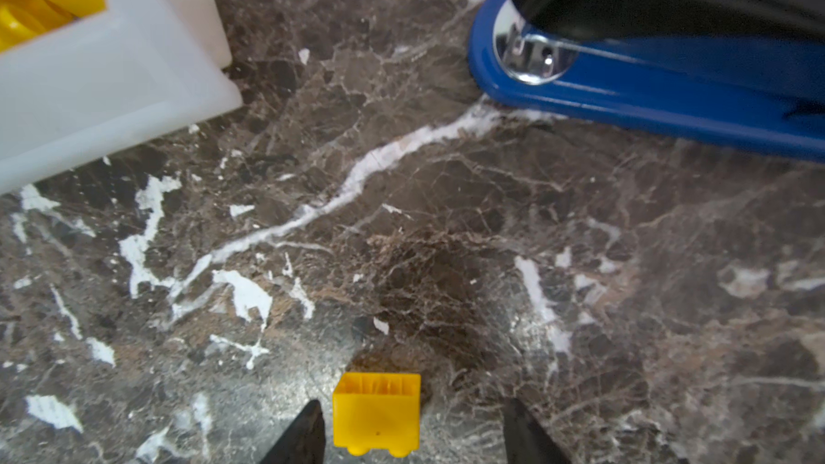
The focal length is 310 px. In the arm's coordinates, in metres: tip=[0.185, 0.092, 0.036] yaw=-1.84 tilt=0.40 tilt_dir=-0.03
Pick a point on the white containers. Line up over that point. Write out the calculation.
White containers: at (92, 99)
Going straight down, the gripper lands at: (414, 385)
Error right in the picture: about -0.085 m
Error up in the picture: about 0.087 m
Picture right, in the arm's axes = (cos(yaw), sin(yaw)) = (cos(-1.84), sin(-1.84)) = (-0.266, -0.964)
Picture up, in the arm's axes = (-sin(yaw), cos(yaw)) = (0.964, -0.266)
Move = error right * picture right + error up * picture up = -0.085 * (-0.266, -0.964) + 0.087 * (0.964, -0.266) = (0.106, 0.059) m
Target = tip + move = (0.185, 0.092) + (0.106, 0.059) = (0.291, 0.151) m
Length of the move = sqrt(0.106^2 + 0.059^2) = 0.121 m
Lined up to begin with (within 0.02 m)? 0.121 >= 0.02, so no
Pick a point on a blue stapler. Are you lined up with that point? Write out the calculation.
Blue stapler: at (665, 94)
Going straight down, the gripper lands at: (414, 385)
Error right in the picture: about 0.081 m
Error up in the picture: about 0.094 m
Picture right, in the arm's axes = (cos(yaw), sin(yaw)) = (cos(-1.84), sin(-1.84)) = (-0.266, -0.964)
Picture up, in the arm's axes = (-sin(yaw), cos(yaw)) = (0.964, -0.266)
Move = error right * picture right + error up * picture up = 0.081 * (-0.266, -0.964) + 0.094 * (0.964, -0.266) = (0.069, -0.103) m
Target = tip + move = (0.185, 0.092) + (0.069, -0.103) = (0.254, -0.011) m
Length of the move = sqrt(0.069^2 + (-0.103)^2) = 0.124 m
Lined up (within 0.02 m)? 0.124 >= 0.02, so no
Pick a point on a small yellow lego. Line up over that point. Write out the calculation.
Small yellow lego: at (376, 413)
Going straight down, the gripper lands at: (414, 385)
Error right in the picture: about -0.013 m
Error up in the picture: about -0.008 m
Picture right, in the arm's axes = (cos(yaw), sin(yaw)) = (cos(-1.84), sin(-1.84)) = (-0.266, -0.964)
Picture up, in the arm's axes = (-sin(yaw), cos(yaw)) = (0.964, -0.266)
Move = error right * picture right + error up * picture up = -0.013 * (-0.266, -0.964) + (-0.008) * (0.964, -0.266) = (-0.004, 0.015) m
Target = tip + move = (0.185, 0.092) + (-0.004, 0.015) = (0.181, 0.107) m
Length of the move = sqrt((-0.004)^2 + 0.015^2) = 0.016 m
Lined up to begin with (within 0.02 m)? 0.016 < 0.02, so yes
